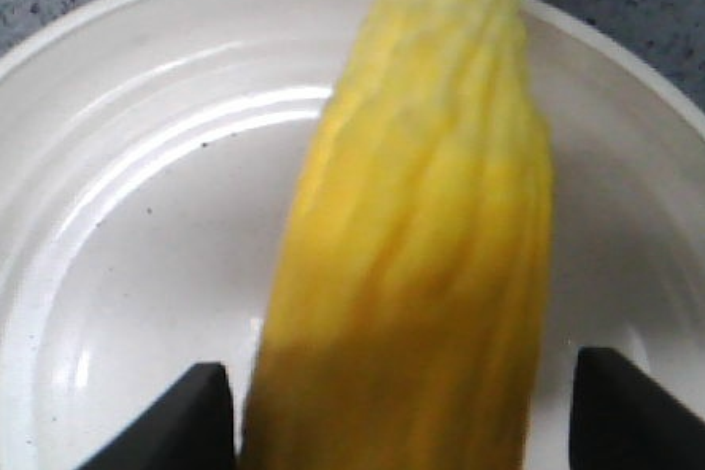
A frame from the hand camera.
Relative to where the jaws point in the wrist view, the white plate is 1.8 centimeters up.
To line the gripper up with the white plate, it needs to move 6.1 centimeters to the left.
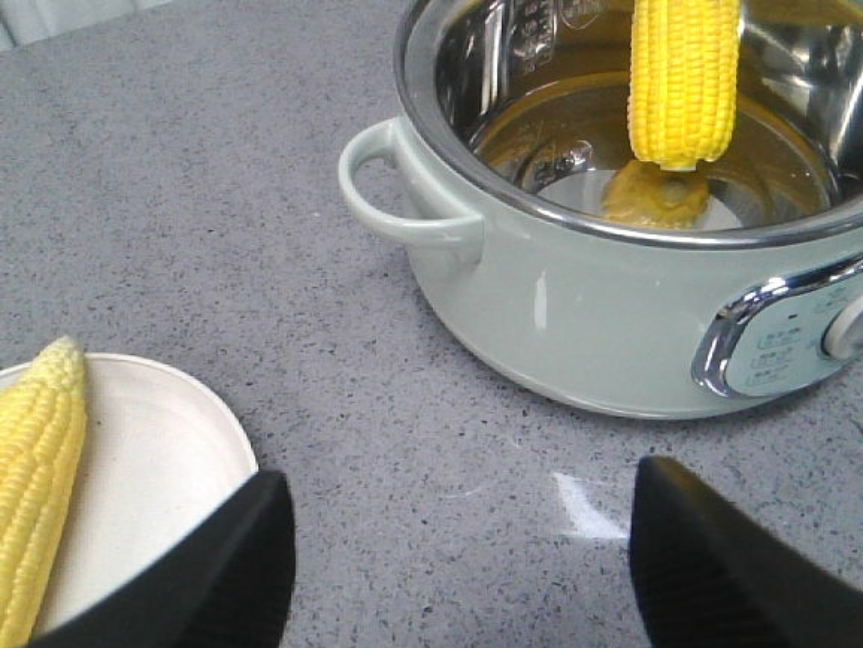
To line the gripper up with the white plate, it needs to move 13.4 centimeters to the left.
